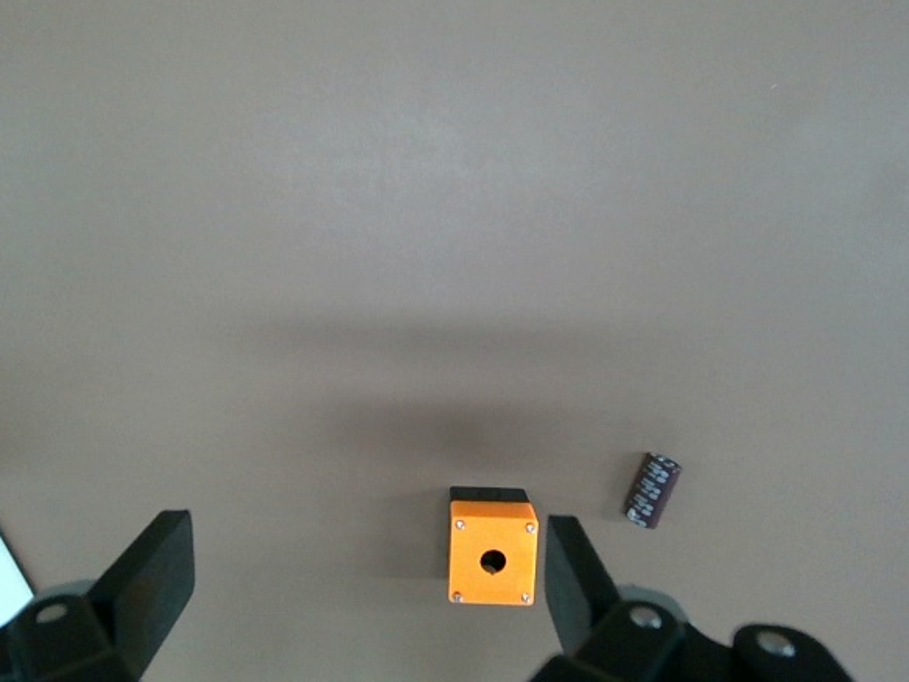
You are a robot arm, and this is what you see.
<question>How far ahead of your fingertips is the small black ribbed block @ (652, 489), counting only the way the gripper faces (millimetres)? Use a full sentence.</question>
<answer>Only counting the approach direction, the small black ribbed block @ (652, 489) is forward of the fingertip plane by 353 mm.</answer>
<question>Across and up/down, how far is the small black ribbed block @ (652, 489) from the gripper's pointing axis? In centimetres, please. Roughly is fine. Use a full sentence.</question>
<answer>To line the gripper up with the small black ribbed block @ (652, 489) in its own frame, it should move 23 cm to the right and 14 cm down.</answer>
